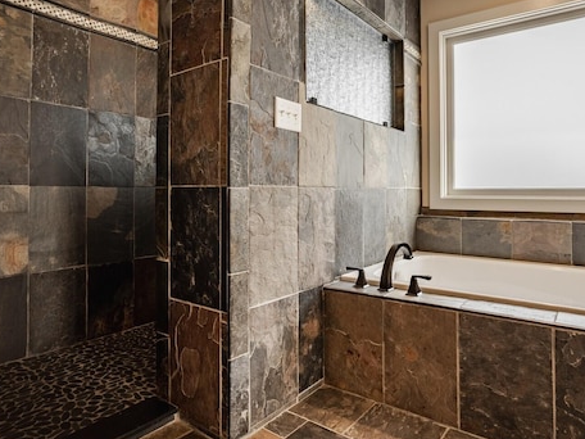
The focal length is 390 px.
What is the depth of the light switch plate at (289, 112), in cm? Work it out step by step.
Edges: (288, 99), (288, 131)
Actual size ≈ 13.9 cm
Size in the image = 131 - 99 = 32 px
Distance from the camera = focal length × actual size / size in the image = 390 × 13.9 / 32 = 169.4 cm
